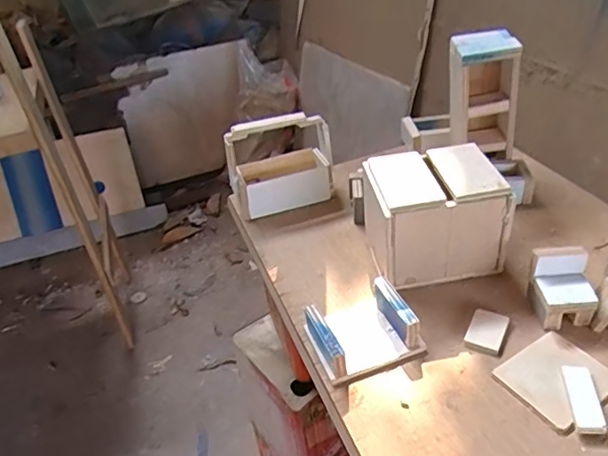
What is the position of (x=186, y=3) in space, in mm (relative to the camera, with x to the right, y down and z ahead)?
(-530, -1017, 2368)

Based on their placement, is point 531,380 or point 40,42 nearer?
point 531,380

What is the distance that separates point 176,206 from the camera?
7.793ft

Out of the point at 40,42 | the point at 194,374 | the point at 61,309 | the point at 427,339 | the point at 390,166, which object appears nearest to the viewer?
the point at 427,339

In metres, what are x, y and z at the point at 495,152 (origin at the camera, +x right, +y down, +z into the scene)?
(0.321, -0.127, 0.876)

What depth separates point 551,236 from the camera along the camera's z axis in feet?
2.458

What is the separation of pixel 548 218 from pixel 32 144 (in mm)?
1116

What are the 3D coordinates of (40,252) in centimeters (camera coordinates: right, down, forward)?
(-105.6, 9.8, 210.0)

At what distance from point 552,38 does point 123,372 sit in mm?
1453

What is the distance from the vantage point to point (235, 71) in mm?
2148

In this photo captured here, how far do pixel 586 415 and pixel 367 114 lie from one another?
4.481 ft

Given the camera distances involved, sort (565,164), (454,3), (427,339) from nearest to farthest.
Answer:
1. (427,339)
2. (565,164)
3. (454,3)

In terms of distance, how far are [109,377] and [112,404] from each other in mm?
115

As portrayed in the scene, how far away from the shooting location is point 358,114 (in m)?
1.823

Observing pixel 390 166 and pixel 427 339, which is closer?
pixel 427 339

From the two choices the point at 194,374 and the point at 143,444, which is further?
the point at 194,374

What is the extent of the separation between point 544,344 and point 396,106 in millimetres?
1127

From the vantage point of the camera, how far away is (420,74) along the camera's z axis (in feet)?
4.923

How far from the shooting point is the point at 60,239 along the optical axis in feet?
6.956

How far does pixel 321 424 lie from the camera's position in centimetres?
93.9

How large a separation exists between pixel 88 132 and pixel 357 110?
109.2cm

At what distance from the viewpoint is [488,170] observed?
0.656 m

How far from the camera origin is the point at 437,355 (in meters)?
0.608
